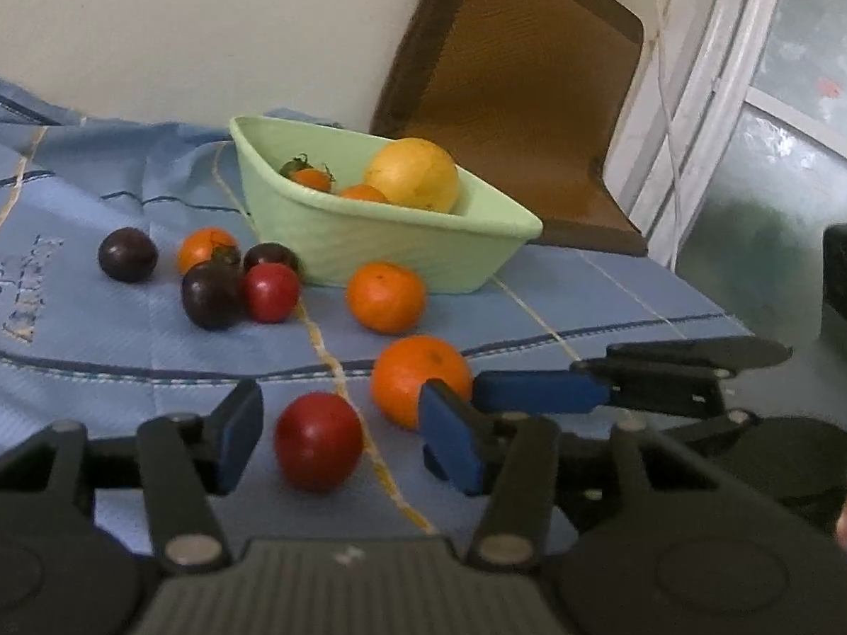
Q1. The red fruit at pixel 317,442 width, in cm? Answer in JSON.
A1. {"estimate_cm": 2.8}

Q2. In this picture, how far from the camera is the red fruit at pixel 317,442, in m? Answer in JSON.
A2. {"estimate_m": 0.151}

